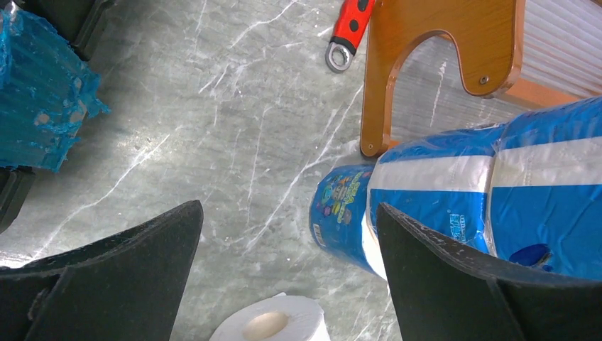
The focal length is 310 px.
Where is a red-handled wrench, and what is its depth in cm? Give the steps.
Location: (348, 26)
Edge pixels: (334, 28), (361, 38)
Apparent size = sqrt((361 - 334)^2 + (38 - 28)^2) = 29 px
True size ≈ 3.4 cm
Distance from the camera = focal length * true size / apparent size = 310 * 3.4 / 29 = 36.3 cm
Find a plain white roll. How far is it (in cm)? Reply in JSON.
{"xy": [285, 317], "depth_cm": 27.4}
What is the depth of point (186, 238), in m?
0.128
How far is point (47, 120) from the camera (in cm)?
15.8
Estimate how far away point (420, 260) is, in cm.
9.8
